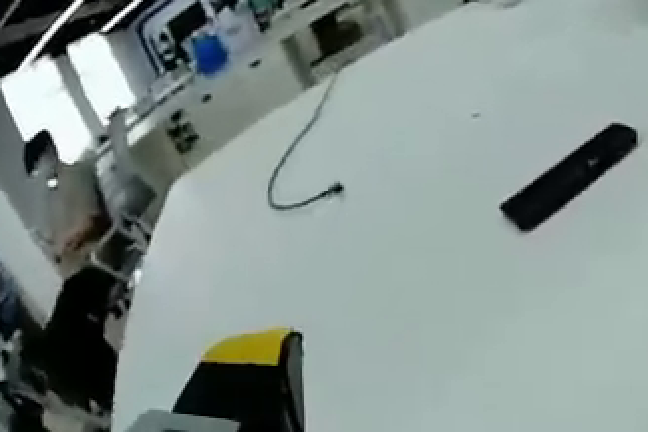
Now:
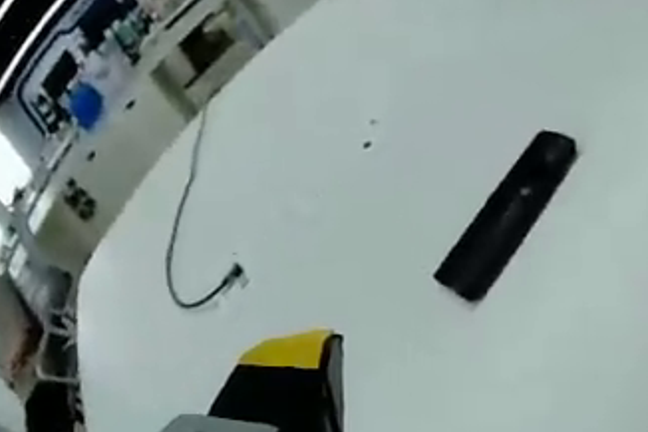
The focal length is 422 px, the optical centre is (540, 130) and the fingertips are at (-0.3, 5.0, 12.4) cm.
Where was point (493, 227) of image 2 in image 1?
[556, 183]
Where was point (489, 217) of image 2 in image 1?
[555, 176]
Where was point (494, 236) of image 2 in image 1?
[556, 189]
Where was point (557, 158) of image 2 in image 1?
[621, 144]
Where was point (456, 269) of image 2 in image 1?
[518, 206]
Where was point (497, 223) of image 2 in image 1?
[560, 181]
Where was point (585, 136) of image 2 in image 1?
out of view
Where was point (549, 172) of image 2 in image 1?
[612, 152]
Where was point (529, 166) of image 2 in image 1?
[597, 146]
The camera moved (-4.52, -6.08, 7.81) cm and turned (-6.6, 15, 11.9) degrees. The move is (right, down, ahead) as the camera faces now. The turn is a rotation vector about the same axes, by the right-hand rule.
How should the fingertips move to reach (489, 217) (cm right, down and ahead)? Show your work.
Same point in image 1: (555, 176)
Lens distortion: small
Corrected for the turn = (555, 176) rotated by (6.6, -15, -11.9) degrees = (448, 135)
Disparity in y = 135 − 217 = -82 px
Pixels from centre = 135 − 130 = 5 px
Depth = (focal length × move down − pixels from centre × move ahead) ÷ disparity = (422 × (-6.08) − 5 × 7.81) ÷ (-82) = (-2565.76 − 39.05) ÷ (-82) = -2604.81 ÷ (-82) = 31.8 cm
Right of the camera ≈ -3.9 cm
Down from the camera ≈ 6.7 cm
Offset = (right, down, depth) − fingertips = (-3.9, 6.7, 31.8) − (-0.3, 5.0, 12.4) = (-3.6, 1.7, 19.4) cm
Is that point where the fingertips would close? no
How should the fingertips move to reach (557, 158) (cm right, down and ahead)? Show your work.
Same point in image 1: (621, 144)
Lens distortion: small
Corrected for the turn = (621, 144) rotated by (6.6, -15, -11.9) degrees = (506, 90)
Disparity in y = 90 − 158 = -68 px
Pixels from centre = 90 − 130 = -40 px
Depth = (focal length × move down − pixels from centre × move ahead) ÷ disparity = (422 × (-6.08) − (-40) × 7.81) ÷ (-68) = (-2565.76 − (-312.4)) ÷ (-68) = -2253.36 ÷ (-68) = 33.1 cm
Right of the camera = (x − centre x) × depth ÷ focal length = (557 − 540) × 33.1 ÷ 422 = 1.3 cm
Down from the camera = (y − centre y) × depth ÷ focal length = (158 − 130) × 33.1 ÷ 422 = 2.2 cm
Offset = (right, down, depth) − fingertips = (1.3, 2.2, 33.1) − (-0.3, 5.0, 12.4) = (1.6, -2.8, 20.7) cm
Is that point where the fingertips would close? no
